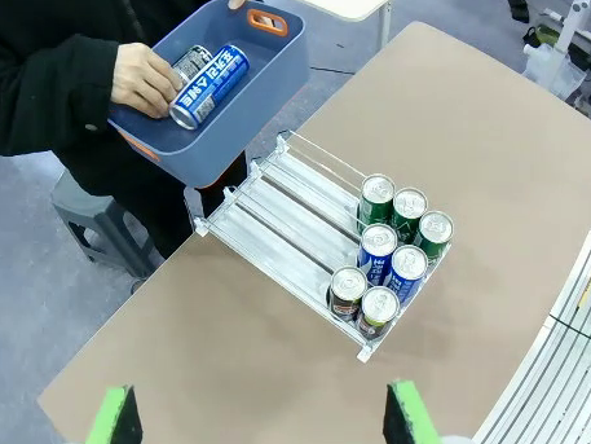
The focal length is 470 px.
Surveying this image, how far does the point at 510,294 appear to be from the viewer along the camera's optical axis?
748 millimetres

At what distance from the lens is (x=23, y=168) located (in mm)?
2065

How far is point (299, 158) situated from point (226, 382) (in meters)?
0.438

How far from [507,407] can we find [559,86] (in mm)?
1944

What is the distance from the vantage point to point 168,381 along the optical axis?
70.9 cm

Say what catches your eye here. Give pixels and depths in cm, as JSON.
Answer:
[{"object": "dispenser", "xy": [282, 198], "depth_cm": 85.0}]

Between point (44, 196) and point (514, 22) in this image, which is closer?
point (44, 196)

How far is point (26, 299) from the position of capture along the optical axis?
1.725 m

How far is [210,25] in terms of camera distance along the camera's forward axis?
0.696 m

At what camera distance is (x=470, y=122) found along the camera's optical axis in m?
0.922

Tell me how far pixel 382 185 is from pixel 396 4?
7.333ft

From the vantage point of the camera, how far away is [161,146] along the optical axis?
640 millimetres

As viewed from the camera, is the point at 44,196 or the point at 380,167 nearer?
the point at 380,167

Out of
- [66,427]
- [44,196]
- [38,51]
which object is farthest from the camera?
[44,196]

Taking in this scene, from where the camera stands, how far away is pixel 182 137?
65.4 centimetres

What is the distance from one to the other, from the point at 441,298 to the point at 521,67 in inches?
80.38

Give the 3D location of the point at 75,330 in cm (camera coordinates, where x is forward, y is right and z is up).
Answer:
(165.9, -86.6, -42.5)

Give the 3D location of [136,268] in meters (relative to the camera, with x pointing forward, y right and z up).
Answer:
(1.678, -0.599, -0.173)
